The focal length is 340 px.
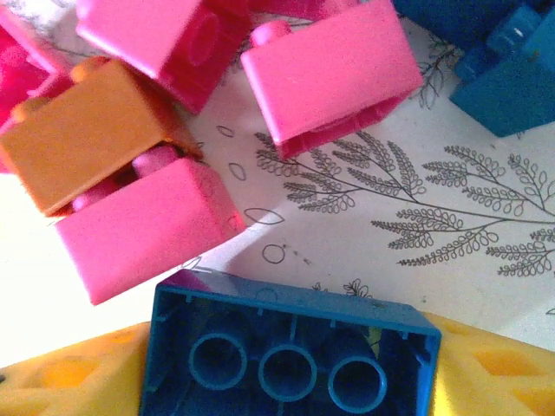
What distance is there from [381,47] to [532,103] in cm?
3.9

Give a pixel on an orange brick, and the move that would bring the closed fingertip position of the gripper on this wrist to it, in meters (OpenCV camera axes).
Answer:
(88,130), offset (-0.040, -0.051, -0.026)

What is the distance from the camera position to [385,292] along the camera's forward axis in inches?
3.83

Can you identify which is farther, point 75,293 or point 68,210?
point 75,293

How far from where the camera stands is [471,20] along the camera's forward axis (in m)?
0.082

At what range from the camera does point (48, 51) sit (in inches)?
3.14

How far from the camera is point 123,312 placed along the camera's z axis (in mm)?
100

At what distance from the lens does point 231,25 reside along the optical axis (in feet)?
0.285

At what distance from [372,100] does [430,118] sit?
0.129 feet

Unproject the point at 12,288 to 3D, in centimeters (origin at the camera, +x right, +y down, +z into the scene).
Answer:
(-8.1, 2.4, 10.1)

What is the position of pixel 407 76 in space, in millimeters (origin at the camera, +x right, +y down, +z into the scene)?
(25, -26, 66)

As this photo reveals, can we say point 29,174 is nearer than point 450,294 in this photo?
Yes

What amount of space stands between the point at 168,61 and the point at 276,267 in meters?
0.060

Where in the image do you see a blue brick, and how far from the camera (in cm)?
(290, 342), 7.5 cm

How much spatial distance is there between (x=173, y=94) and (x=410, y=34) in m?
0.069

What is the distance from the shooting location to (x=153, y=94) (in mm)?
75

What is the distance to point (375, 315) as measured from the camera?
74 millimetres

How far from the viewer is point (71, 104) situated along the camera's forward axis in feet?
0.222
